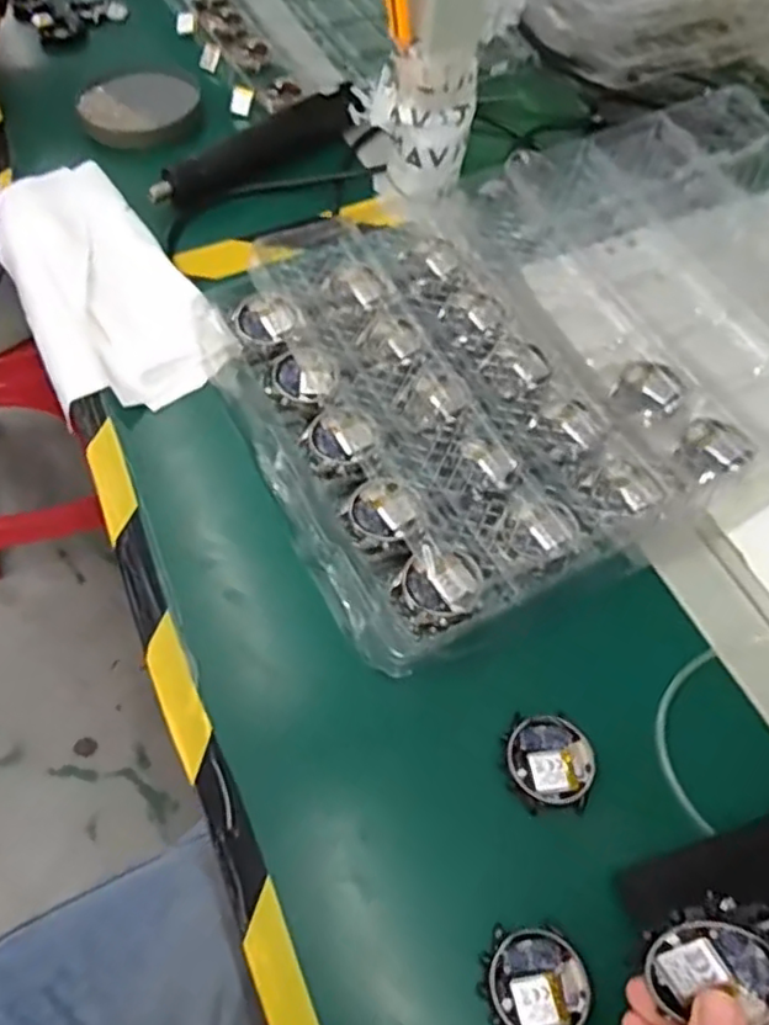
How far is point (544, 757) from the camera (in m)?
0.402
